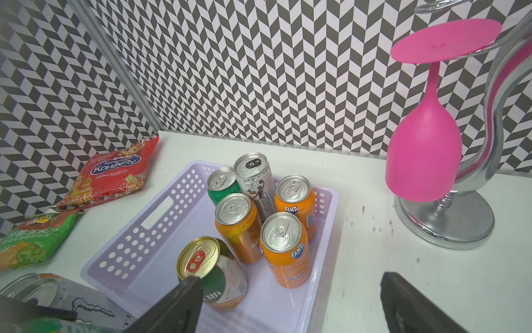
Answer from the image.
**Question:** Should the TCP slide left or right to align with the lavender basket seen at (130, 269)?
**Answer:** left

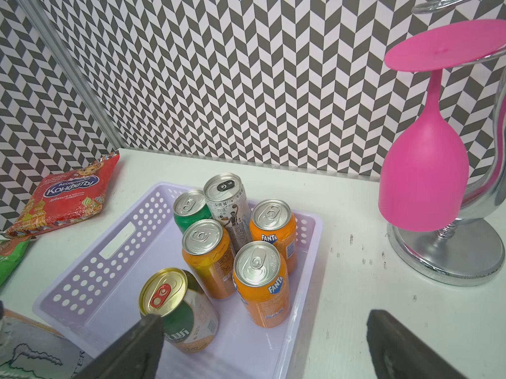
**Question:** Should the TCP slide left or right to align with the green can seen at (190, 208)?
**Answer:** left

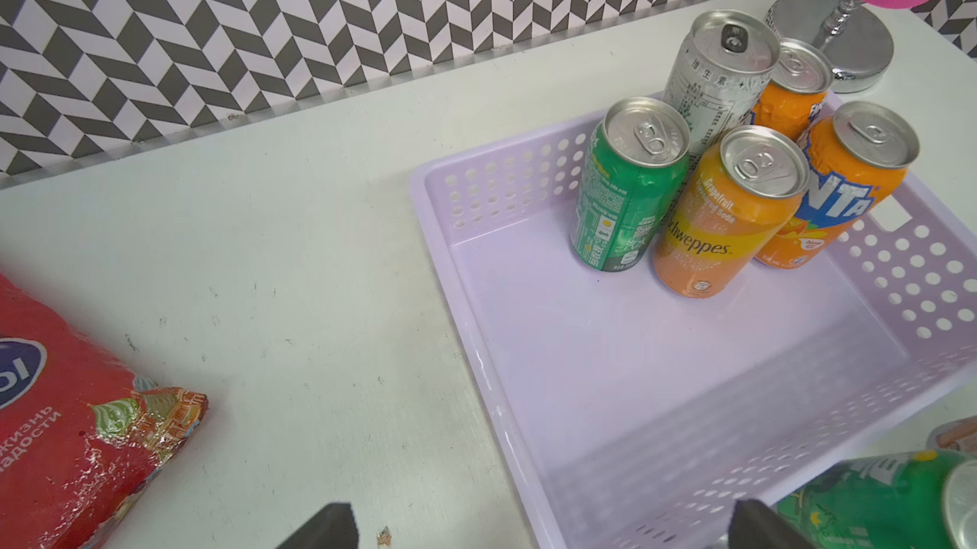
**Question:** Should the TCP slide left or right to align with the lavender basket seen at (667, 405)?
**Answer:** right

